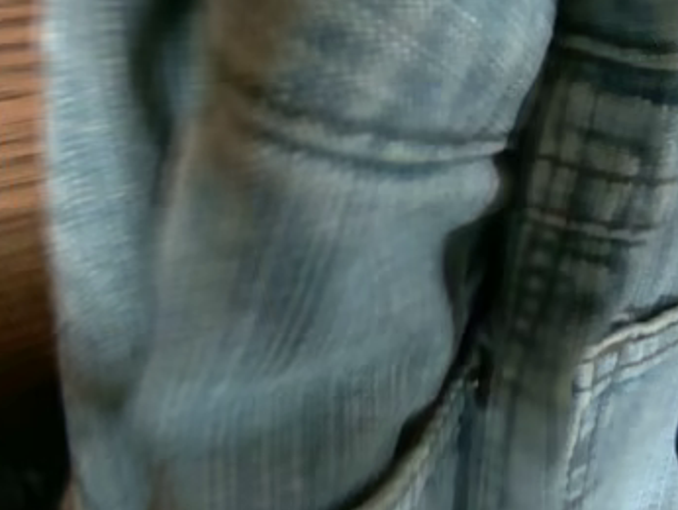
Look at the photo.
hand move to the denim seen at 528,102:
Right 2.5 cm, then up 3.9 cm, then forward 2.8 cm
